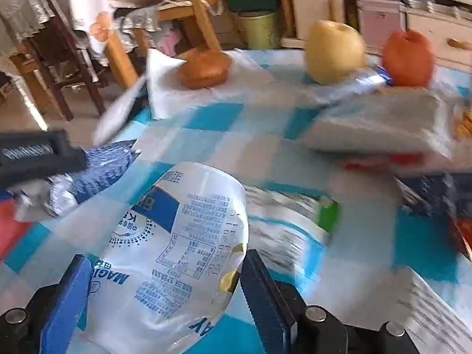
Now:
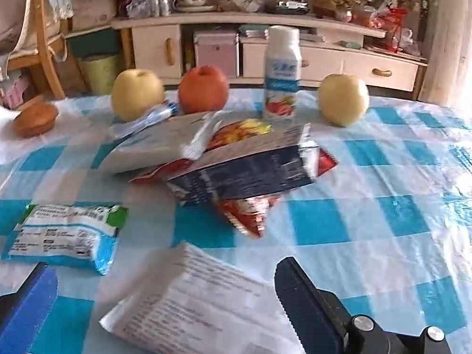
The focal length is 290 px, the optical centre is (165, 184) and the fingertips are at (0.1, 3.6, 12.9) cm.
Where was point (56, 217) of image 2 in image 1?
[247, 204]
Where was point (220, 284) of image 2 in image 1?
[448, 344]
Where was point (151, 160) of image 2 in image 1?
[380, 143]
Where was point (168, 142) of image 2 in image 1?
[400, 123]
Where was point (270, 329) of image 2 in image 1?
out of view
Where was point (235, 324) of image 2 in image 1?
out of view
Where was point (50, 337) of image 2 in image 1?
out of view
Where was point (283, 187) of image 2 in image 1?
out of view
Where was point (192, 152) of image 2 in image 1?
[440, 144]
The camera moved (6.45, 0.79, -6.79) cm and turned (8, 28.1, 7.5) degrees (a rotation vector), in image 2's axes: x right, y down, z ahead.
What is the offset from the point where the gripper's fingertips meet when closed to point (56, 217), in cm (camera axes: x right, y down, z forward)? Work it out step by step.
In image 1: (247, 204)
Lens distortion: too large to triangulate
Depth by eye: about 25.8 cm
Right of the camera: about -10.2 cm
Down from the camera: about 3.2 cm
Offset = (right, down, depth) - fingertips = (-10.2, 3.2, 25.8) - (0.1, 3.6, 12.9) = (-10.3, -0.4, 12.9) cm
If I closed now, would that point be between the fingertips? no
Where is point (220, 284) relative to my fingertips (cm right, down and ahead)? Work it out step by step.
In image 1: (448, 344)
Lens distortion: too large to triangulate
Depth by eye: about 19.2 cm
Right of the camera: about 3.9 cm
Down from the camera: about 7.0 cm
Offset = (right, down, depth) - fingertips = (3.9, 7.0, 19.2) - (0.1, 3.6, 12.9) = (3.8, 3.4, 6.3) cm
If I closed now, would that point be between the fingertips? no
